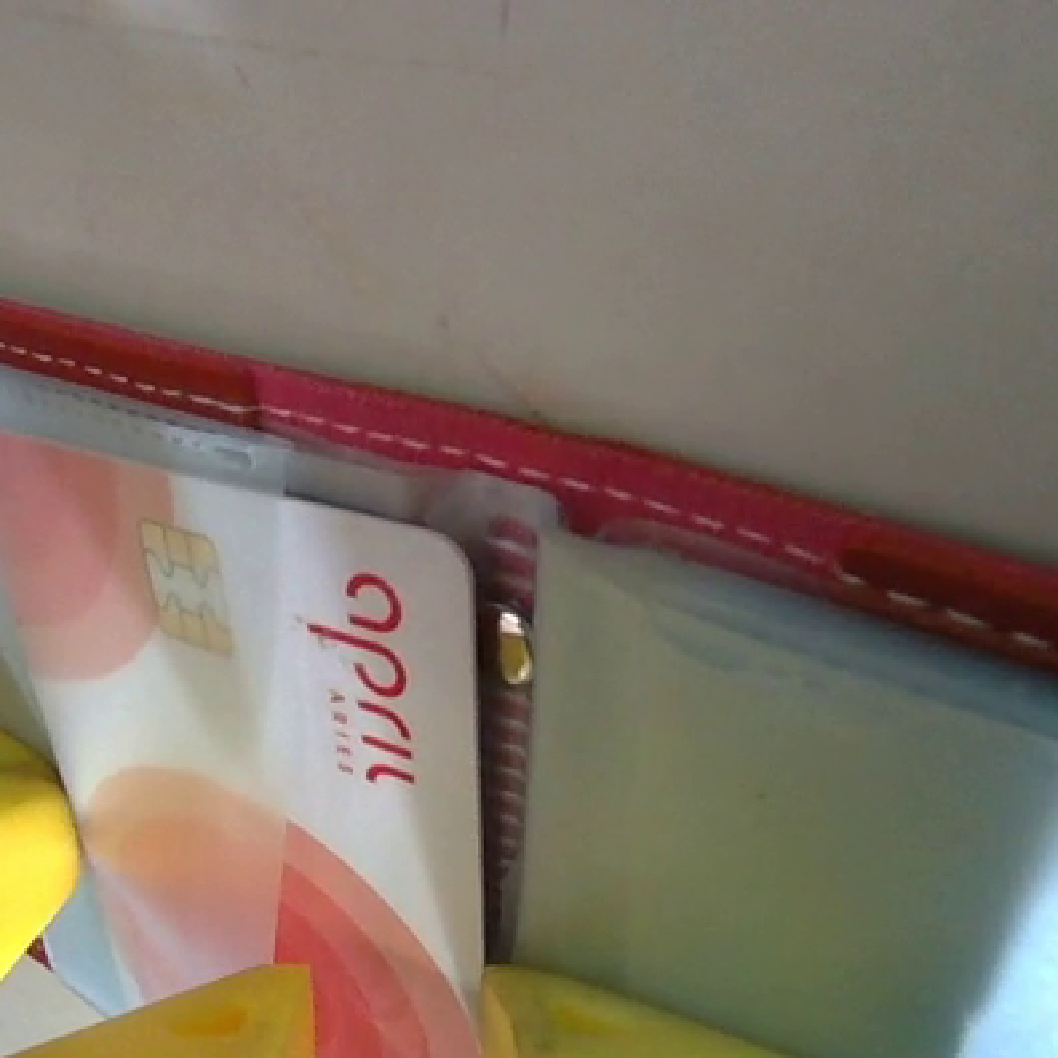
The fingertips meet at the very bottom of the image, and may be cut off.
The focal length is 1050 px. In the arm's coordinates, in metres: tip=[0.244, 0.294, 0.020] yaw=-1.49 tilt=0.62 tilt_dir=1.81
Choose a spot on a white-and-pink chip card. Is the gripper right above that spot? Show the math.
White-and-pink chip card: at (343, 722)
Spot straight below the gripper: (416, 1003)
Gap right in the picture ≈ -0.008 m
Gap up in the picture ≈ 0.029 m
Picture right, in the arm's axes = (cos(yaw), sin(yaw)) = (cos(-1.49), sin(-1.49)) = (0.081, -0.997)
Picture up, in the arm's axes = (-sin(yaw), cos(yaw)) = (0.997, 0.081)
Move = gap right · picture right + gap up · picture up = -0.008 · (0.081, -0.997) + 0.029 · (0.997, 0.081) = (0.028, 0.010) m
New position = tip + move = (0.244, 0.294) + (0.028, 0.010) = (0.272, 0.304) m
Length of the move = √(0.028² + 0.010²) = 0.030 m
Lined up (within 0.02 m)? 0.030 ≥ 0.02, so no
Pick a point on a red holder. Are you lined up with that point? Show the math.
Red holder: at (663, 495)
Spot straight below the gripper: (416, 1003)
Gap right in the picture ≈ 0.014 m
Gap up in the picture ≈ 0.053 m
Picture right, in the arm's axes = (cos(yaw), sin(yaw)) = (cos(-1.49), sin(-1.49)) = (0.081, -0.997)
Picture up, in the arm's axes = (-sin(yaw), cos(yaw)) = (0.997, 0.081)
Move = gap right · picture right + gap up · picture up = 0.014 · (0.081, -0.997) + 0.053 · (0.997, 0.081) = (0.054, -0.010) m
New position = tip + move = (0.244, 0.294) + (0.054, -0.010) = (0.298, 0.284) m
Length of the move = √(0.054² + (-0.010)²) = 0.055 m
Lined up (within 0.02 m)? 0.055 ≥ 0.02, so no
